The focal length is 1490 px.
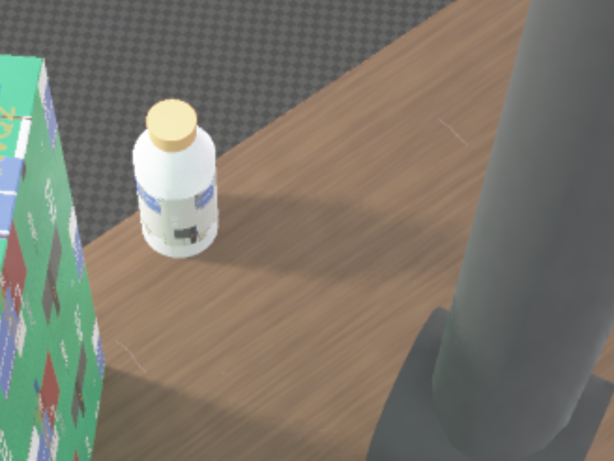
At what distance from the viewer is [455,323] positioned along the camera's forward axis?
26.61 inches

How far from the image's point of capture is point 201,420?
37.01 inches

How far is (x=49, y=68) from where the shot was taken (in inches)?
88.28

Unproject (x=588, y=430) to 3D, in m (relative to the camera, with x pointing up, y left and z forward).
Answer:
(-0.098, -0.139, 0.738)

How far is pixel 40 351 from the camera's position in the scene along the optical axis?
0.72 metres

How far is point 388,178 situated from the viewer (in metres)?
1.04

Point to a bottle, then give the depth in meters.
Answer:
(176, 180), 0.923 meters

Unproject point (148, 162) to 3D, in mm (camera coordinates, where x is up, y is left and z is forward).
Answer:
(42, 98, 922)

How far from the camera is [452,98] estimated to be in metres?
1.07

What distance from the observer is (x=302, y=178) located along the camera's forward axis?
1034mm

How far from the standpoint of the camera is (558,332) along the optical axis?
0.62 m
